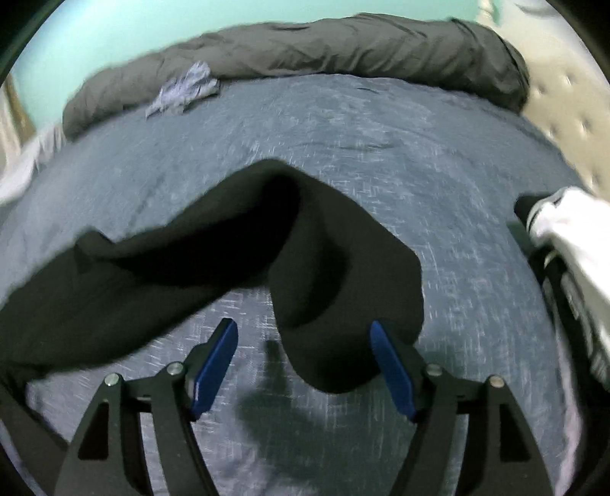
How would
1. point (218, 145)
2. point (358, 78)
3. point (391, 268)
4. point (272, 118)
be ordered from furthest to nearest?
point (358, 78)
point (272, 118)
point (218, 145)
point (391, 268)

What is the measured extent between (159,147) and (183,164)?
12.0 cm

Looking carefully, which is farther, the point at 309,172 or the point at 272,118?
the point at 272,118

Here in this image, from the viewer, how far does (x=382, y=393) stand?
5.03 inches

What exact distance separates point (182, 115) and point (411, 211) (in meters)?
0.511

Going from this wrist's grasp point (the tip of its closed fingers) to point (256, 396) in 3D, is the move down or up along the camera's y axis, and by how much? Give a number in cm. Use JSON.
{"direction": "down", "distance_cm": 5.1}

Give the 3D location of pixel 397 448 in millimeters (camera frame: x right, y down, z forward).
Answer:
(60, 120, 105)

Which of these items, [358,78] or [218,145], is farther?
[358,78]

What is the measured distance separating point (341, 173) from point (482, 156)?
256 millimetres

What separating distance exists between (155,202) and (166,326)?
167 millimetres

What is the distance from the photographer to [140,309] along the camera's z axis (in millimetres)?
147

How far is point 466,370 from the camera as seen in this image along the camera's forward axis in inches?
4.94

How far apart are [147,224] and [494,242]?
14.72 inches

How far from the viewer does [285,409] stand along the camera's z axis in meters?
0.127

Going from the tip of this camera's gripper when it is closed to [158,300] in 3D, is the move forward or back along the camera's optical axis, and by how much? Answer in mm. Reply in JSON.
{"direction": "forward", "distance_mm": 23}

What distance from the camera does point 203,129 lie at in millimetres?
336

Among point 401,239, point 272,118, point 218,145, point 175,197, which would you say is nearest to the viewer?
point 401,239

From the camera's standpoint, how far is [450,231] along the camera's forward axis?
19.2 cm

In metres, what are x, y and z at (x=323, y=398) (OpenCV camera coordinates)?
(0.012, 0.086, 0.130)

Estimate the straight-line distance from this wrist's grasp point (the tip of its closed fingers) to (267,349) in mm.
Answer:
40

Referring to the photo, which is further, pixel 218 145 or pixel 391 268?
pixel 218 145

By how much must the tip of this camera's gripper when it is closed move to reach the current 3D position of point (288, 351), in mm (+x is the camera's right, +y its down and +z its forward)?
(-11, 18, 7)

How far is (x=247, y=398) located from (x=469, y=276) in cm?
19.8

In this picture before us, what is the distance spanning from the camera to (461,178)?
0.236 metres

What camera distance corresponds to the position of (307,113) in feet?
1.111

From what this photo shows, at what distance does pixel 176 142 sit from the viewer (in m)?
0.322

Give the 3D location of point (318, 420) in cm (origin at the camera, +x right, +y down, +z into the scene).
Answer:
(0.9, 9.9, 12.2)
